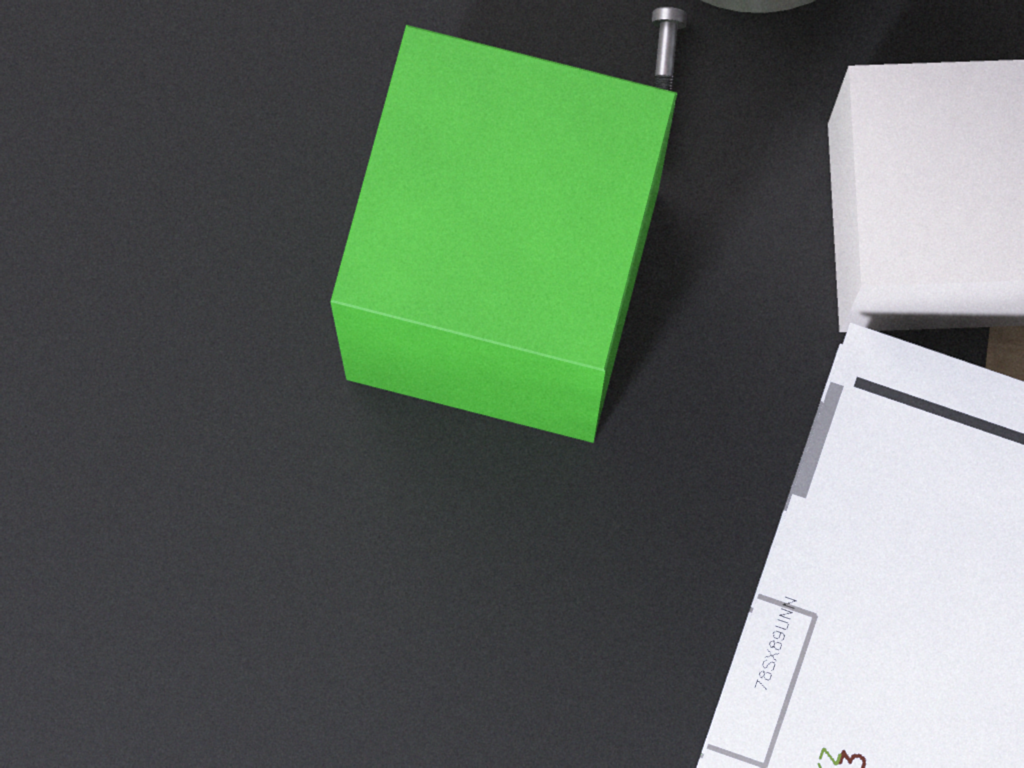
Determine the distance from the block @ [500, 232] to the spot at [787, 127].
=> 0.112 metres
The spot at [842, 155] from the spot at [686, 283], distance?
=> 0.047 metres
How far does the camera sit from the block @ [500, 232]?
=> 0.708 metres
What is the depth value of the spot at [787, 127]?
=> 0.796 metres
If I'm looking through this camera, how far away is the spot at [529, 167]?
=> 0.710 metres
If you stretched a string from the spot at [529, 167] straight to the spot at [775, 342], how long would it be?
=> 0.100 metres
Estimate, in the real 3D scene, the distance from the spot at [530, 213] to the spot at [494, 133].
=> 0.018 metres
Camera-to-spot at [686, 283] range?
=> 0.789 metres
